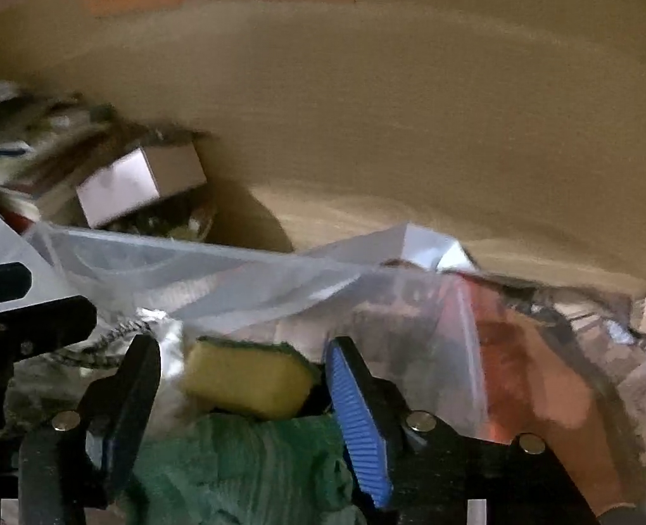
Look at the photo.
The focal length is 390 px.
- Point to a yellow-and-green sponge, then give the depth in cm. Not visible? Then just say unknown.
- (x=244, y=375), 15.3 centimeters
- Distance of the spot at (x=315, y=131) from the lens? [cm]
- Approximately 26.1 centimeters.
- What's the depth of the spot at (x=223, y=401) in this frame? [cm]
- Approximately 15.2 centimeters.
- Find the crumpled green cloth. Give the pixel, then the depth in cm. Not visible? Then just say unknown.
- (x=251, y=478), 11.2 centimeters
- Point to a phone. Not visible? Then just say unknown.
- unknown
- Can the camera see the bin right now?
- Yes.
